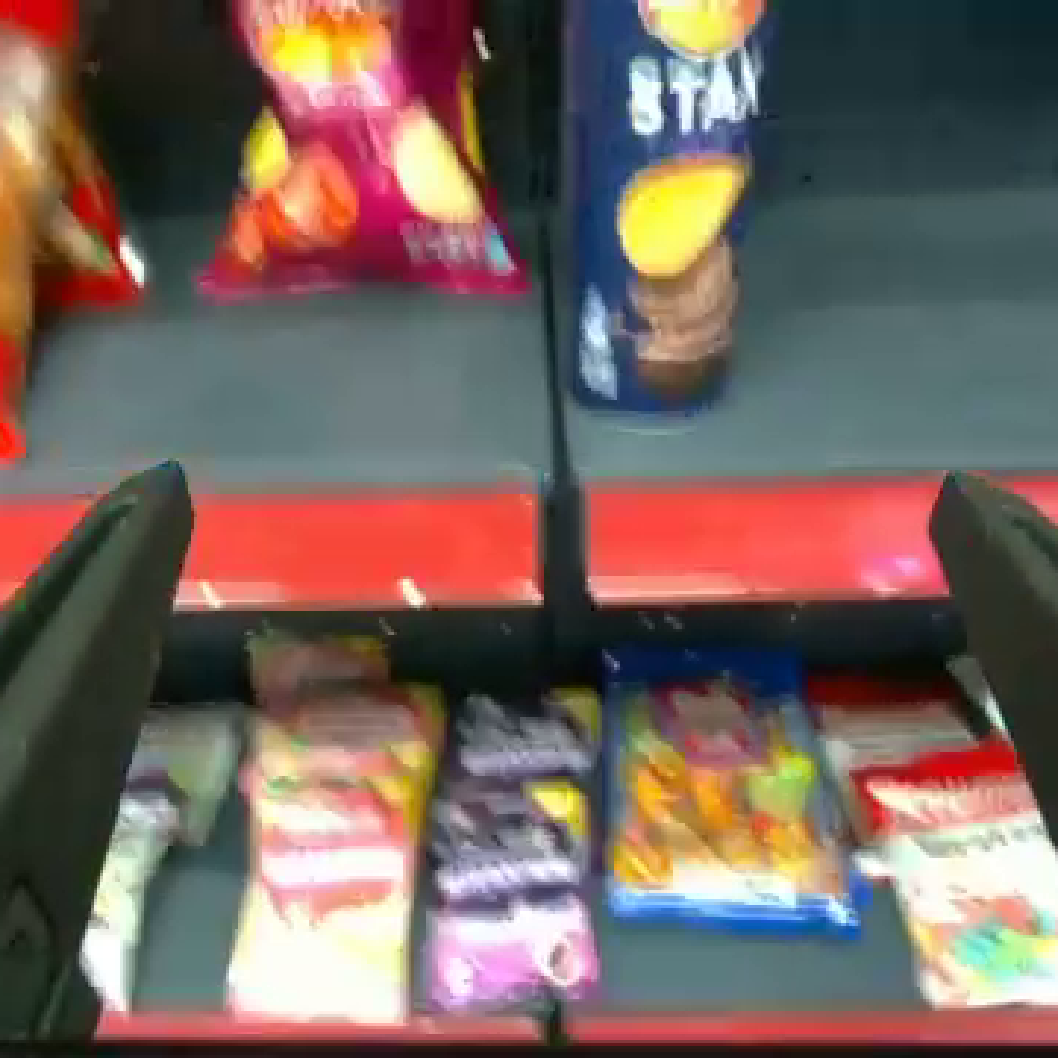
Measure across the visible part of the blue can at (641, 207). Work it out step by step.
Physical size ≈ 6.0 cm
Endpoints: (571, 207), (742, 207)
Size in pixels = 742 - 571 = 171 px
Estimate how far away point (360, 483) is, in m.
0.34
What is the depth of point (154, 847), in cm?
67.2
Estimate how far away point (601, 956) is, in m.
0.63
